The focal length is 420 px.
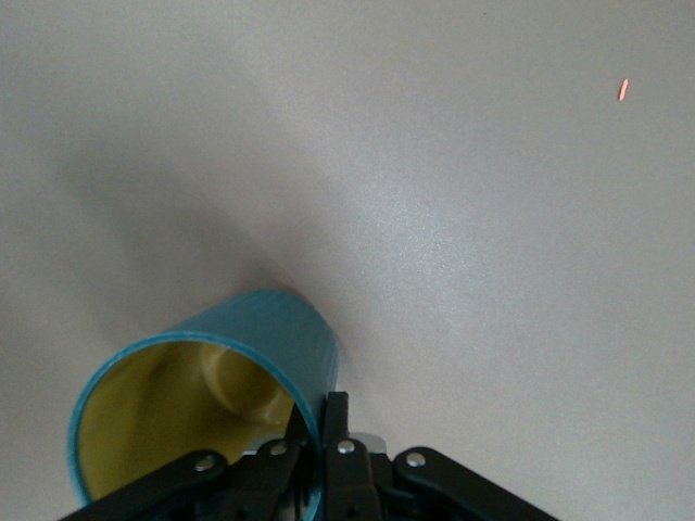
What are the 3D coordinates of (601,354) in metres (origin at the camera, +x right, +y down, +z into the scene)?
(0.145, 0.053, 0.241)

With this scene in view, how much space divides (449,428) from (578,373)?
0.081 metres

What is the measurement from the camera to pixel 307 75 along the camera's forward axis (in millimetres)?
214

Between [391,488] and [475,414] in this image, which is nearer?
[391,488]

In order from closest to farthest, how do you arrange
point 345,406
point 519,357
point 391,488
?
point 391,488, point 345,406, point 519,357

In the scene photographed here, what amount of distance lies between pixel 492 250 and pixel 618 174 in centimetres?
8.1

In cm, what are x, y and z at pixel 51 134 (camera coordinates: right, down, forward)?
(-15.1, -6.5, 21.1)

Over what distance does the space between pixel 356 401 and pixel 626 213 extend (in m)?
0.184

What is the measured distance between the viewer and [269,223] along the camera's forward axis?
222 millimetres

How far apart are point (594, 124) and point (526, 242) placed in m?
0.073

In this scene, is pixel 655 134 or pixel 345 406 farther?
pixel 655 134

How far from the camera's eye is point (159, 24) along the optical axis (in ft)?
0.680

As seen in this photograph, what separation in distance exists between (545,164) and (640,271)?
0.275 feet

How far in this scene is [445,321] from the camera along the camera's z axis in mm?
234

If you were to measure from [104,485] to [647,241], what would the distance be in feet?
0.924

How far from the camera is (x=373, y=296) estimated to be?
230 mm

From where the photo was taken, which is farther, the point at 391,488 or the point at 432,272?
the point at 432,272

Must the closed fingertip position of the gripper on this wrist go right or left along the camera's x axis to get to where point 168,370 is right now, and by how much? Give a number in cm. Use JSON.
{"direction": "left", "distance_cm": 7.1}

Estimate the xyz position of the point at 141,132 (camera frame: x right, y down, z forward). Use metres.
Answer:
(-0.106, -0.066, 0.213)

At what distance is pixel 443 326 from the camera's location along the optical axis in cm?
23.4

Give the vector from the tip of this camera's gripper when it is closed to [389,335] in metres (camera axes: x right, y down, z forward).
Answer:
(0.032, -0.019, 0.069)

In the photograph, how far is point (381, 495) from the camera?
0.342 feet

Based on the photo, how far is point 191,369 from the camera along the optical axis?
0.675ft

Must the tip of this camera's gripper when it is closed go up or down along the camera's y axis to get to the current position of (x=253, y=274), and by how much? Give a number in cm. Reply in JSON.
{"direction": "up", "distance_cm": 5.3}

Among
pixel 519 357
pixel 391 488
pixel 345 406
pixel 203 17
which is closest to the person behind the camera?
pixel 391 488

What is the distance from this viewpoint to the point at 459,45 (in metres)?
0.217

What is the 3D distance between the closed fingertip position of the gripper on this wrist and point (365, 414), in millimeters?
81
